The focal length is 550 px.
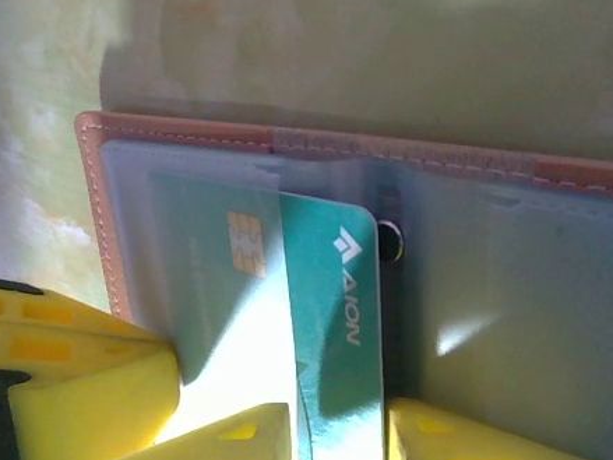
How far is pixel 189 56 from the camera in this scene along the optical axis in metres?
0.102

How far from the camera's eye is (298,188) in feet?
0.292

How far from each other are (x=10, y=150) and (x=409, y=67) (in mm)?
134

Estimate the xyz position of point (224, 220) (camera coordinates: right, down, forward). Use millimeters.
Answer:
(-15, -2, 100)

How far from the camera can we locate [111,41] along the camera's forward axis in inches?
4.55

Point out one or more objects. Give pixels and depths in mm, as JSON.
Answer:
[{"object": "teal credit card", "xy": [330, 283], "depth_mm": 86}]

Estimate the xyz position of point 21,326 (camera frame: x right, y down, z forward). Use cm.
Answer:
(-5.5, 1.9, 10.7)

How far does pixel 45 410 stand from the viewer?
9.0cm

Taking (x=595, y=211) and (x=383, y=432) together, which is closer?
(x=595, y=211)

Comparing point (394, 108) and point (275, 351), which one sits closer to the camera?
point (394, 108)

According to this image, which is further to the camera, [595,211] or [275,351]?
[275,351]

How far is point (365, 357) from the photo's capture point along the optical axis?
86 mm

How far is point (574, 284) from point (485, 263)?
0.012 m

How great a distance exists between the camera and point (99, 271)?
151 mm

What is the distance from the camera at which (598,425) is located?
7.2cm

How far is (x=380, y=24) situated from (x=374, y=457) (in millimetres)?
68

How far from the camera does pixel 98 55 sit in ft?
0.394

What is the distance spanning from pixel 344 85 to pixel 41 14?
88mm
